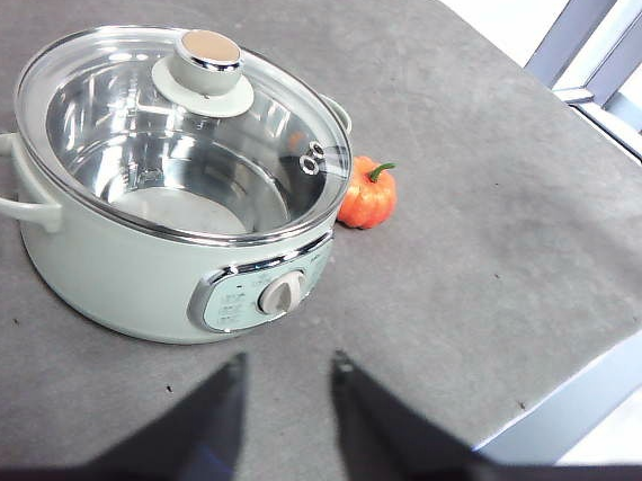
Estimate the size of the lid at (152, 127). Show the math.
Physical size ≈ 23.9 cm
Edge pixels: (15, 105), (350, 161)
Size in pixels = √((350 − 15)² + (161 − 105)²) = 340 px
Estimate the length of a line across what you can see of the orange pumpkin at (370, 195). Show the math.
Physical size ≈ 6.9 cm
Edge pixels: (361, 227), (379, 164)
Size in pixels = √((379 − 361)² + (227 − 164)²) = 66 px
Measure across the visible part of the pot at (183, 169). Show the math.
Physical size ≈ 24.2 cm
Edge pixels: (17, 88), (319, 276)
Size in pixels = √((319 − 17)² + (276 − 88)²) = 356 px
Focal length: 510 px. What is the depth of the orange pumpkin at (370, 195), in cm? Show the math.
Distance = focal length × physical size ÷ size in pixels = 510 × 6.9 ÷ 66 = 53.3 cm
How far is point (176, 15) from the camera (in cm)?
74.5
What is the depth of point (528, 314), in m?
0.557
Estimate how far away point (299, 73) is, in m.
0.741
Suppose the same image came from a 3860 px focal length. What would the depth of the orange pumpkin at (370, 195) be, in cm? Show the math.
Distance = focal length × physical size ÷ size in pixels = 3860 × 6.9 ÷ 66 = 403.5 cm
